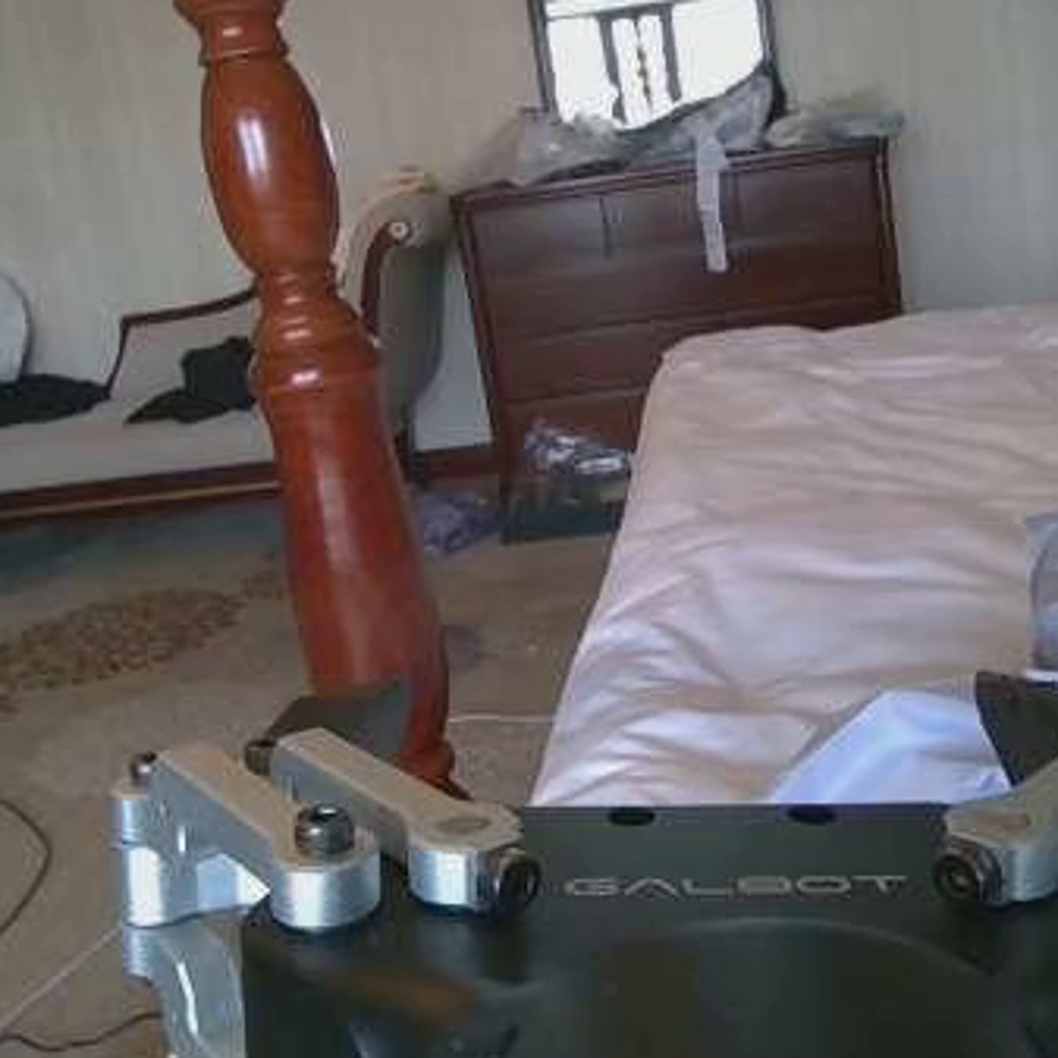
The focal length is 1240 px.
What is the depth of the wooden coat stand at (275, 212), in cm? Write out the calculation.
Real size ≈ 7.3 cm
Edge pixels: (224, 224), (337, 199)
Size in pixels = √((337 − 224)² + (224 − 199)²) = 116 px
Distance = focal length × real size ÷ size in pixels = 1240 × 7.3 ÷ 116 = 78.0 cm
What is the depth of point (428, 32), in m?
3.73
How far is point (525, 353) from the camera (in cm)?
344.9
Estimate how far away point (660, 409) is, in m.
1.56
